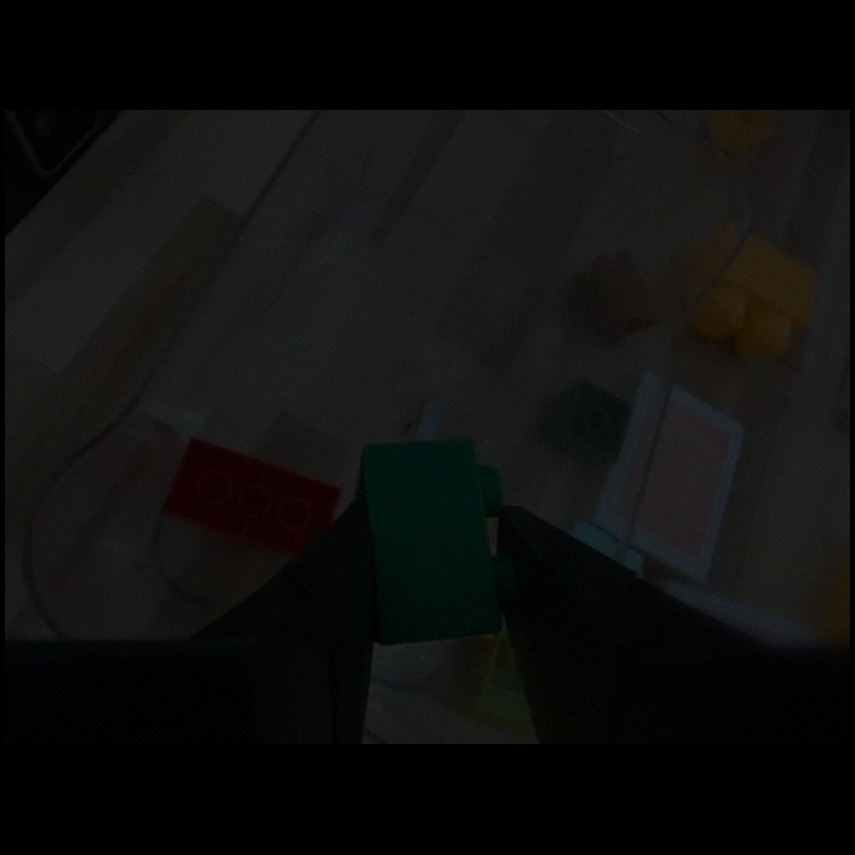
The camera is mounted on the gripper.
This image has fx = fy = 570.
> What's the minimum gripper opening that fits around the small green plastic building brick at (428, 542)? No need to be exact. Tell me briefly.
roughly 2 cm
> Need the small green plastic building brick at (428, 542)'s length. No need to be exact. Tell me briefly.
About 3 cm.
